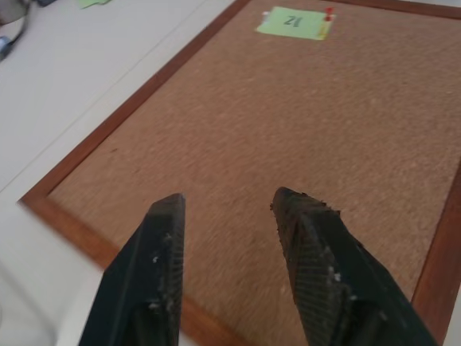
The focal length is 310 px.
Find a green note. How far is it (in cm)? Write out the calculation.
Pixel: (283, 21)
Edge pixels: (264, 19), (329, 27)
Span in the image = √((329 − 264)² + (27 − 19)²) = 65 px
Physical span ≈ 7.4 cm
Depth = focal length × physical span / span in the image = 310 × 7.4 / 65 = 35.3 cm
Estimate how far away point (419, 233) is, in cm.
19.4
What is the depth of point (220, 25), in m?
0.36
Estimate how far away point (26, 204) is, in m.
0.26
